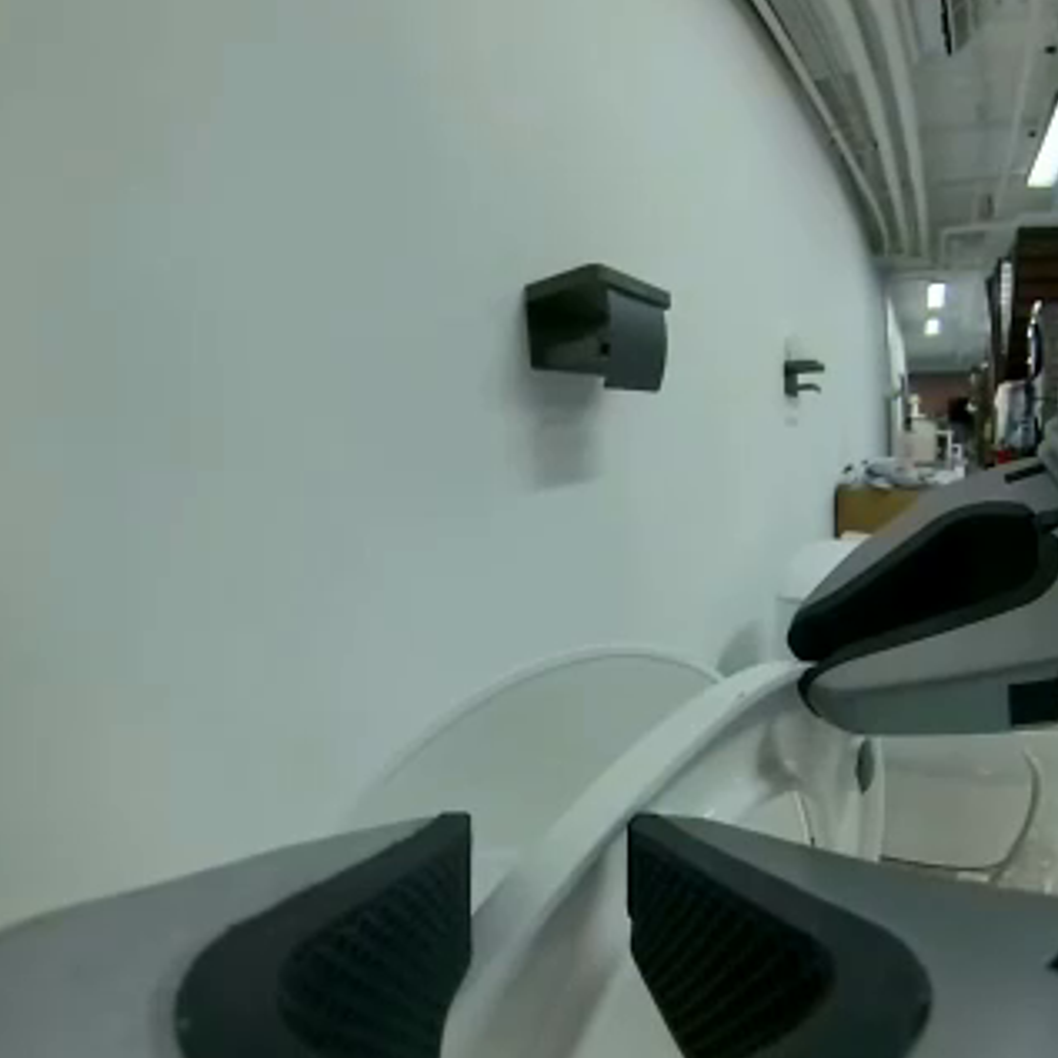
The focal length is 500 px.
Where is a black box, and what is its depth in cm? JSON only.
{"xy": [599, 325], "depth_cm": 51.2}
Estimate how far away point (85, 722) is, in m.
0.270
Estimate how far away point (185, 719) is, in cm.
32.5
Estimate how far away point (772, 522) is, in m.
1.330
